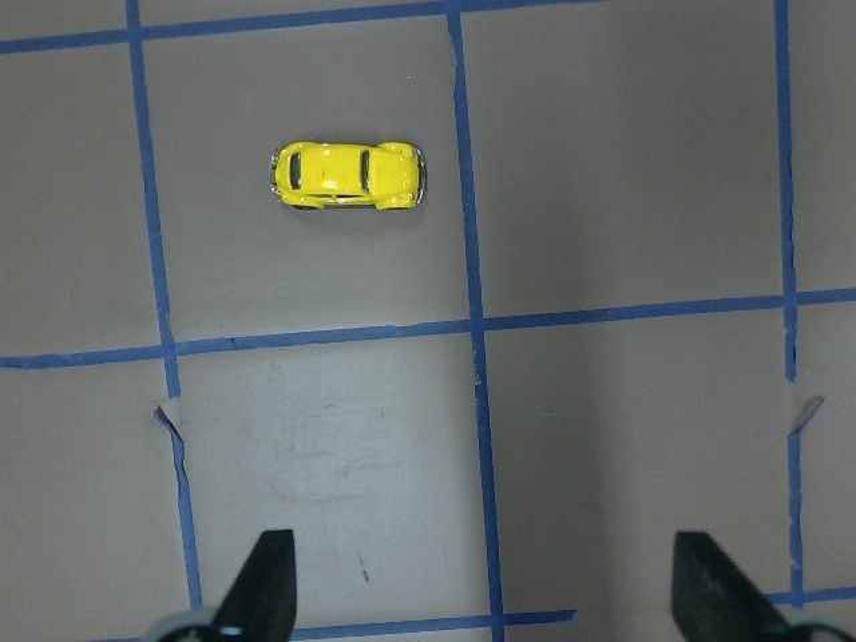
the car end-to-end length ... 11.3 centimetres
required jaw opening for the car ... 4.3 centimetres
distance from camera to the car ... 44.6 centimetres
